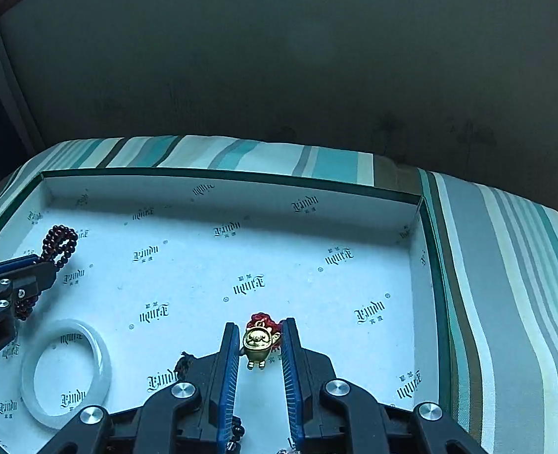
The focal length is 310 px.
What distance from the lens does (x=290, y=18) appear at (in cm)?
39.7

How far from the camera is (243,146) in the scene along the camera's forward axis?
0.304 metres

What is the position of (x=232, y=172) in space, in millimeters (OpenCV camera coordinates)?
(-30, -36, 195)

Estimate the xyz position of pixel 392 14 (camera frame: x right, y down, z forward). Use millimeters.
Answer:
(176, -329, 355)

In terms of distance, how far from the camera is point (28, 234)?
20.7 centimetres

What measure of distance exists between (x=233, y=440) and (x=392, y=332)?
0.323 ft

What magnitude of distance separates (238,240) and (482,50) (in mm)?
492

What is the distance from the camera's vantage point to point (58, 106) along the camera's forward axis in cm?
56.7

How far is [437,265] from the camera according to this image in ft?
0.461

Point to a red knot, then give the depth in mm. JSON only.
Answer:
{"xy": [259, 343], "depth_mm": 116}

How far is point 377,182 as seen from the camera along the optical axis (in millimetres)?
268

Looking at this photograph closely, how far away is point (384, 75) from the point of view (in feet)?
1.428

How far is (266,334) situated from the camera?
0.120 meters

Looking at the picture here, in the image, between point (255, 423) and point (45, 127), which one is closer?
point (255, 423)

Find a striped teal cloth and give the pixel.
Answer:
(529, 321)

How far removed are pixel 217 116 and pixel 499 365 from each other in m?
0.571

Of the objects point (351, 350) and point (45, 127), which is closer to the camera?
point (351, 350)

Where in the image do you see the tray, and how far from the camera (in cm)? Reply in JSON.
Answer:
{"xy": [430, 241], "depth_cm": 15.4}

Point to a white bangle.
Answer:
[67,373]

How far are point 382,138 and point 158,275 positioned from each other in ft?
1.557

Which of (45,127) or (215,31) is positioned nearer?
(215,31)
